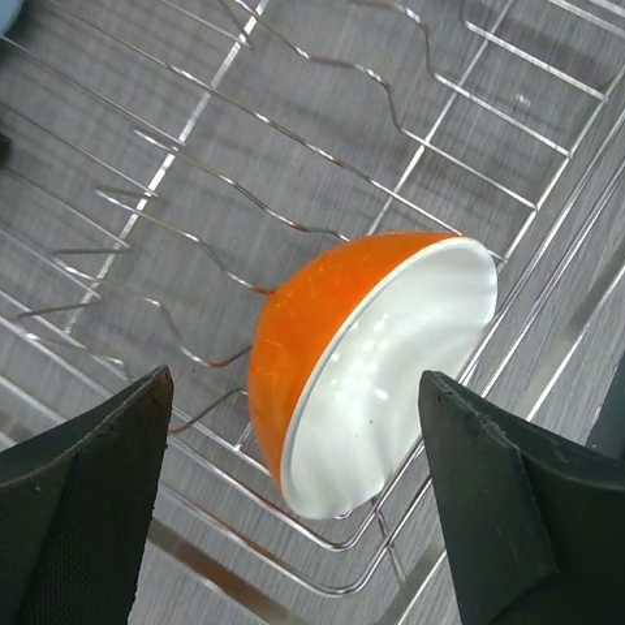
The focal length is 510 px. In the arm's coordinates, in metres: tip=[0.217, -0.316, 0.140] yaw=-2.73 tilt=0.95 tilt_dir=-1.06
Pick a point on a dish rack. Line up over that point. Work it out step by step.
Dish rack: at (205, 143)
Spot straight below the gripper: (300, 377)
Offset right in the image: about -0.073 m
Offset up in the image: about 0.125 m
Image right, in the arm's axes = (cos(yaw), sin(yaw)) = (cos(-2.73), sin(-2.73)) = (-0.916, -0.400)
Image up, in the arm's axes = (-sin(yaw), cos(yaw)) = (0.400, -0.916)
Move = offset right * image right + offset up * image up = -0.073 * (-0.916, -0.400) + 0.125 * (0.400, -0.916) = (0.117, -0.085) m
Target = tip + move = (0.217, -0.316) + (0.117, -0.085) = (0.334, -0.401) m
Distance to move = sqrt(0.117^2 + (-0.085)^2) = 0.145 m
Lined up before the move (within 0.02 m)? 0.145 >= 0.02, so no
